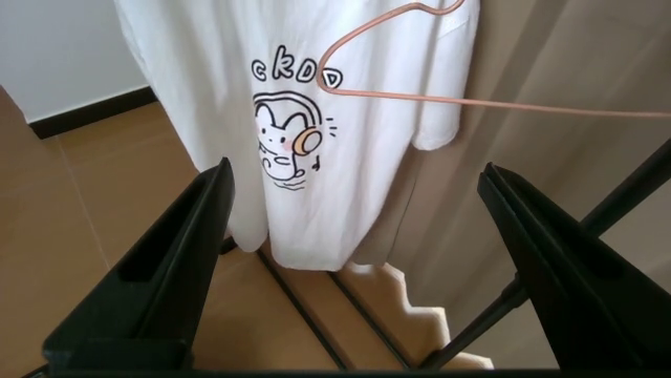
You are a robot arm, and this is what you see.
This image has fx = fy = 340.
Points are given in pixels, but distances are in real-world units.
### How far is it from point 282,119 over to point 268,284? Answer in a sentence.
The actual distance between point 282,119 and point 268,284 is close to 0.825m.

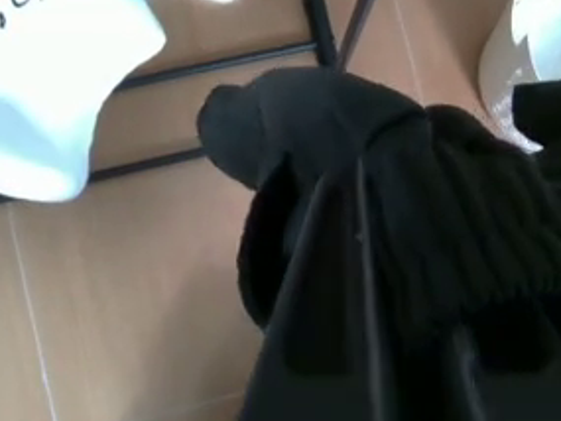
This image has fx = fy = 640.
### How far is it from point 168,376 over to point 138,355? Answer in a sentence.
The actual distance between point 168,376 and point 138,355 is close to 0.069m.

